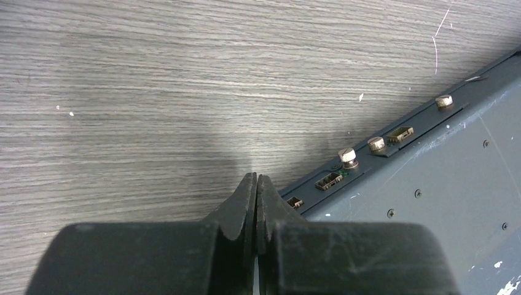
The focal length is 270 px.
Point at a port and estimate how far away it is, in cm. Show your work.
Location: (402, 132)
Edge pixels: (388, 141), (411, 127)
Apparent span = √((411 − 388)² + (141 − 127)²) = 27 px
Real span ≈ 1.7 cm
Depth = focal length × real span / apparent span = 270 × 1.7 / 27 = 17.0 cm
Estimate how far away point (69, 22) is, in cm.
13.3
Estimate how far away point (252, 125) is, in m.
0.170
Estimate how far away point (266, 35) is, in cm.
16.8
